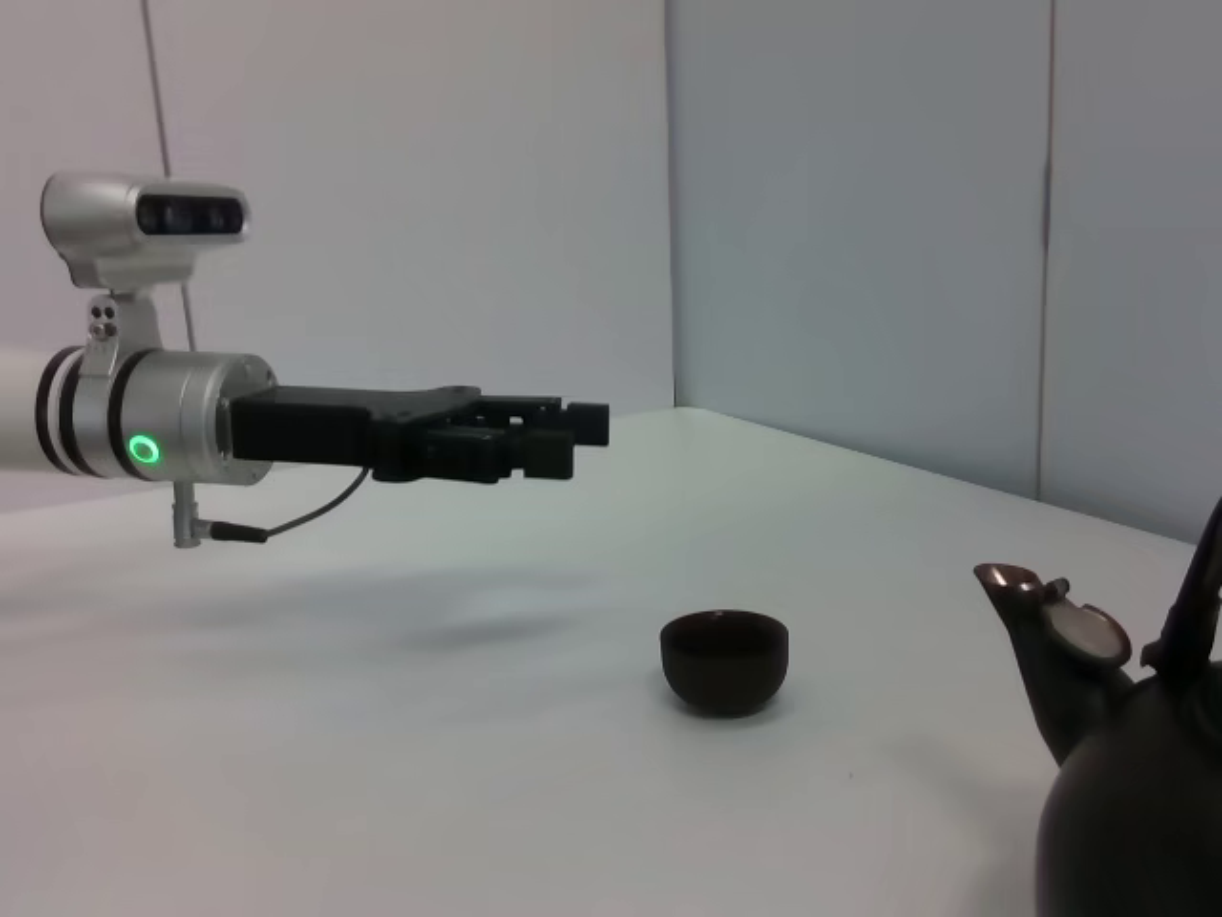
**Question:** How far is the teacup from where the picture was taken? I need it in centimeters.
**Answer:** Approx. 43.6 centimetres.

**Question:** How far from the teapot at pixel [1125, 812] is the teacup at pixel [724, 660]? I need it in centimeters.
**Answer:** Approx. 19.1 centimetres.

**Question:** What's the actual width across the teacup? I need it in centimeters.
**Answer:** Approx. 4.8 centimetres.

